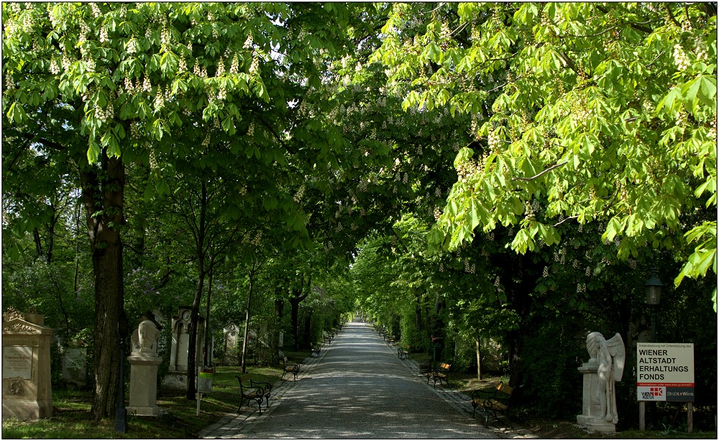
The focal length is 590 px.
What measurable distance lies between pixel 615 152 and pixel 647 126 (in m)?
1.06

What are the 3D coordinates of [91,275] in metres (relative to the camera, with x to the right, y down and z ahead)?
(-7.74, 1.60, 17.19)

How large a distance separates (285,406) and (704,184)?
12.1 m

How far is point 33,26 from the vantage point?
25.4 feet

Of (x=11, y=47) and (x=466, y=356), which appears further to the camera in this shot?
(x=466, y=356)

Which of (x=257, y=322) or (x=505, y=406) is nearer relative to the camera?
(x=505, y=406)

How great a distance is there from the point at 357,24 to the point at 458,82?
13.7ft

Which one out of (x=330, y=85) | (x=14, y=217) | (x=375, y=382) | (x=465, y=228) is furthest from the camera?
(x=375, y=382)

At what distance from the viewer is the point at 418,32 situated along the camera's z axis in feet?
38.0

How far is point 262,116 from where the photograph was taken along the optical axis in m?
8.98

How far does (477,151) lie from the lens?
13031 mm

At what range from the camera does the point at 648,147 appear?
252 inches

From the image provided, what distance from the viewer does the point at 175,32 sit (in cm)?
757

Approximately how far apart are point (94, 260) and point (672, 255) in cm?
1047

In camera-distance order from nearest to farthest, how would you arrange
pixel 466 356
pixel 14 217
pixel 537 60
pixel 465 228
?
pixel 465 228, pixel 537 60, pixel 14 217, pixel 466 356

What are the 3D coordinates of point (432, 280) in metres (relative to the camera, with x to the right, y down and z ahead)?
(1.62, 1.34, 13.18)

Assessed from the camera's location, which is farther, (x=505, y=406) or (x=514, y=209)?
(x=505, y=406)

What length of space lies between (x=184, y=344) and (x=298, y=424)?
609cm

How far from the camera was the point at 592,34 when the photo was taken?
289 inches

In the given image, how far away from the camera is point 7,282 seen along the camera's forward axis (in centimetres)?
1474

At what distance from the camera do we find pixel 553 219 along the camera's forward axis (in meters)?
11.2

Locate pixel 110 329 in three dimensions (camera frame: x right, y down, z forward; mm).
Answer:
(-4189, 1826, 10000)

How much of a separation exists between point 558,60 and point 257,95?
358 centimetres
